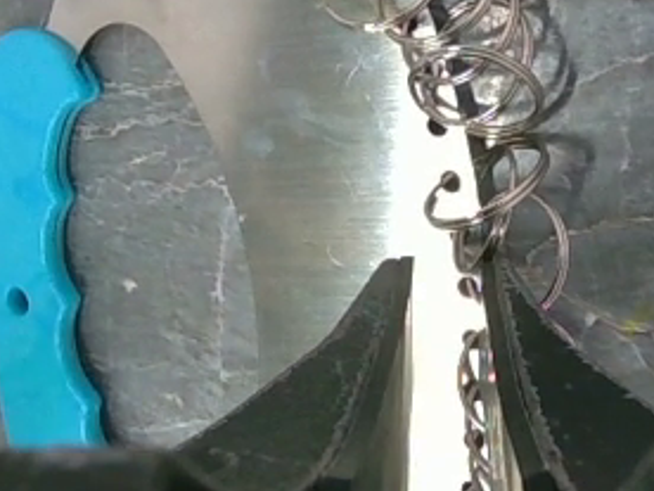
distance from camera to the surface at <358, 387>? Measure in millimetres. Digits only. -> 96
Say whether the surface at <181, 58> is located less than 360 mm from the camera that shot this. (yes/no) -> yes
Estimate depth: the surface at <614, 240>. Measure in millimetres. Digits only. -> 152
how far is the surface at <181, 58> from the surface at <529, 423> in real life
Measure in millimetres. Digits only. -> 124
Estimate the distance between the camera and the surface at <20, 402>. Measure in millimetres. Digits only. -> 223
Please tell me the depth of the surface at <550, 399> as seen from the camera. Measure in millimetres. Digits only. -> 90
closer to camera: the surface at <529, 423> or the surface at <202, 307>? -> surface at <529, 423>
